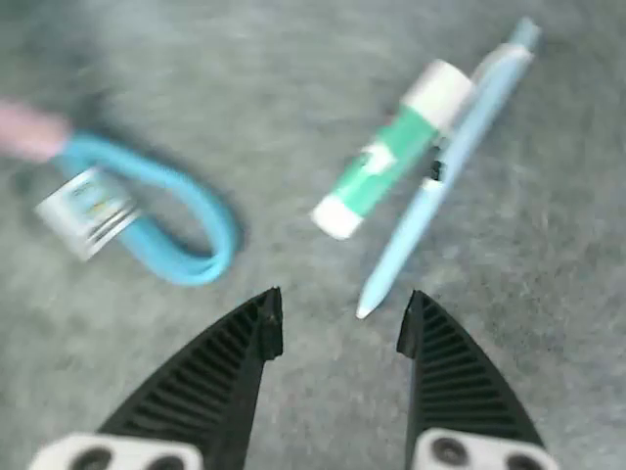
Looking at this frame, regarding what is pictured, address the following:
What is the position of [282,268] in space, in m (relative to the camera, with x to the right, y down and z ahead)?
(-0.020, 0.017, 0.223)

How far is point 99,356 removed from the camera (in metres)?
0.235

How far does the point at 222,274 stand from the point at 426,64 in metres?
0.140

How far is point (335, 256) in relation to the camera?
8.70 inches

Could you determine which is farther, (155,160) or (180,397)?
(155,160)

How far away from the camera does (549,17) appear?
0.642 ft

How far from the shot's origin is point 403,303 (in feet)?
0.743

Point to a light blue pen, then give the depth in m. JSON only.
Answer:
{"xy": [449, 176], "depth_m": 0.208}

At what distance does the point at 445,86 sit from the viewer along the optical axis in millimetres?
195

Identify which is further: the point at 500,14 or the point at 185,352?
the point at 500,14

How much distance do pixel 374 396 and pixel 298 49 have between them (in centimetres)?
17.9

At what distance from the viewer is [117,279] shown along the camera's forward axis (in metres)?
0.225

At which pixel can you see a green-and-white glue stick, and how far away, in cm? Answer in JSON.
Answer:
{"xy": [391, 162], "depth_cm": 19.9}

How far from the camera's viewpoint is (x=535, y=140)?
0.680ft

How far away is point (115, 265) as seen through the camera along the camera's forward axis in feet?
0.731

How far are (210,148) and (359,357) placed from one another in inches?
5.15

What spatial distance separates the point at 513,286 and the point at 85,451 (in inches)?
8.03

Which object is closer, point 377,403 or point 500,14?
point 500,14

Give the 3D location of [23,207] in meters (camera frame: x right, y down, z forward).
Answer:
(-0.146, -0.014, 0.216)
